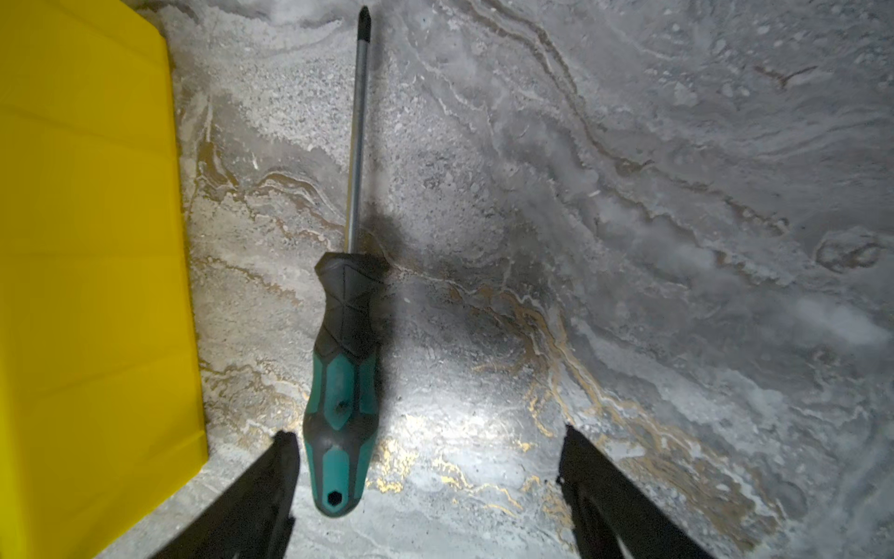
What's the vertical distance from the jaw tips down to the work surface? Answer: 57 mm
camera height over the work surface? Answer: 148 mm
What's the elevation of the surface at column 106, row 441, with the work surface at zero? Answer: 47 mm
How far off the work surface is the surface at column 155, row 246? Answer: 19 mm
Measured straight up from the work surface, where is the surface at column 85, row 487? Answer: 55 mm
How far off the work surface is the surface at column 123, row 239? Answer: 33 mm
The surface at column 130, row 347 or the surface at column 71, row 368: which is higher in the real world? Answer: the surface at column 71, row 368
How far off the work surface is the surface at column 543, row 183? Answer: 0 mm
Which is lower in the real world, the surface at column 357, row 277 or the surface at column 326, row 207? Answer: the surface at column 326, row 207
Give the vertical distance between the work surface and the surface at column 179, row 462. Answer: 17 mm
